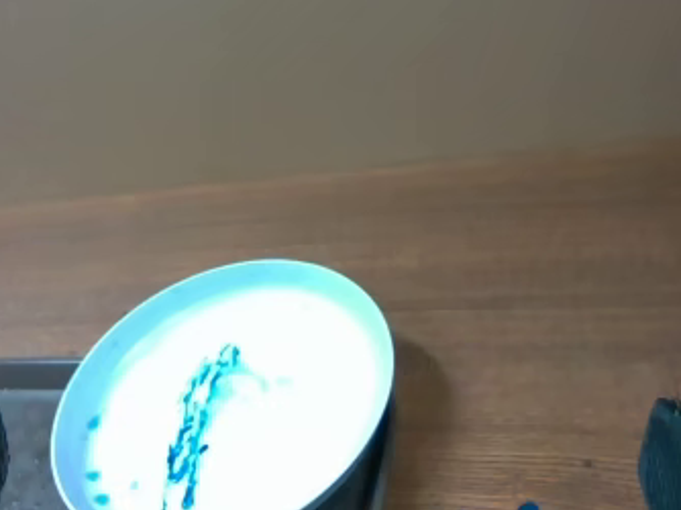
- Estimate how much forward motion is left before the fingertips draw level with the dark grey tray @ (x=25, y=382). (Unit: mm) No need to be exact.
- 263 mm
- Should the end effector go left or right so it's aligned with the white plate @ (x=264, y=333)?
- left
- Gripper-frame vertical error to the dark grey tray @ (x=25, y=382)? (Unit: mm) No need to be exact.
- 223 mm down
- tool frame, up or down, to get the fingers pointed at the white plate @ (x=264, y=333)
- down
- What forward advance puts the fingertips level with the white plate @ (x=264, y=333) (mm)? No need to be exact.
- 250 mm
